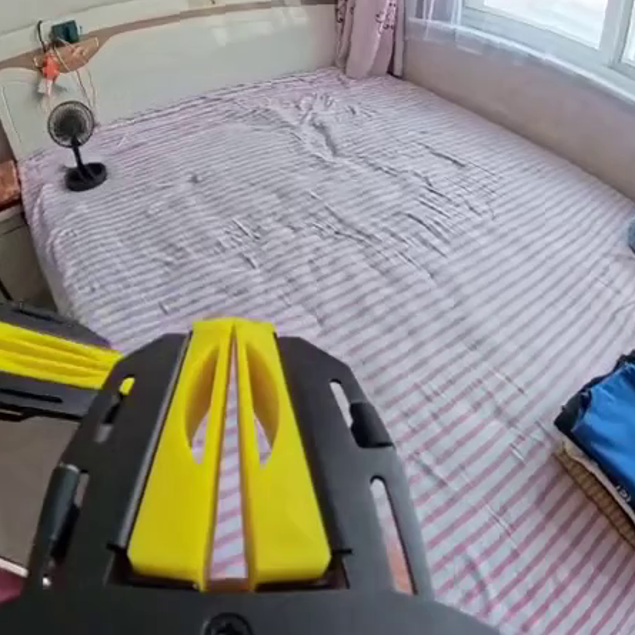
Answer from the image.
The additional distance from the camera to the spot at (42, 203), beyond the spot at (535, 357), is 1.2 feet.
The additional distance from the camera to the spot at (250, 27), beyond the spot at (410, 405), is 3.6 feet.
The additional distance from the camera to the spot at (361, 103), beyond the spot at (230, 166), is 1.6 feet.
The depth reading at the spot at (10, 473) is 3.9 feet.
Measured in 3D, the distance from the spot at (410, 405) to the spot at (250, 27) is 7.3 feet.
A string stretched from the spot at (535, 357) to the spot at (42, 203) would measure 6.0 feet.
